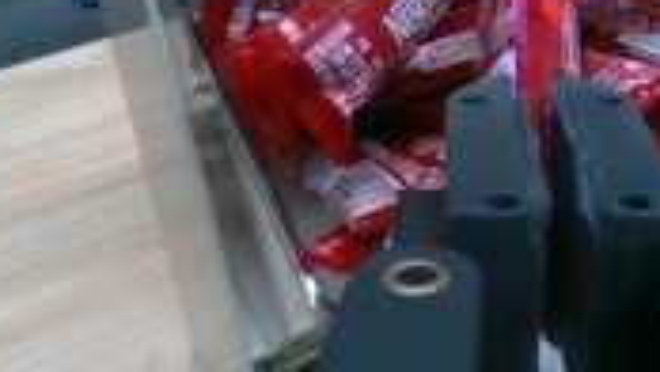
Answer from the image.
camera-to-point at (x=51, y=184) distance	463 millimetres.
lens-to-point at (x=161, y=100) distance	211 millimetres.
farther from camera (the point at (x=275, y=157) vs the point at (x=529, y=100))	The point at (x=275, y=157).
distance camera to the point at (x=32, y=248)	435 millimetres.
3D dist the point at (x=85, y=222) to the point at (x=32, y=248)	27 millimetres.
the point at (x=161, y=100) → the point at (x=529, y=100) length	123 millimetres.
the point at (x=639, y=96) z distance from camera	172 millimetres.
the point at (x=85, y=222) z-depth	445 millimetres.
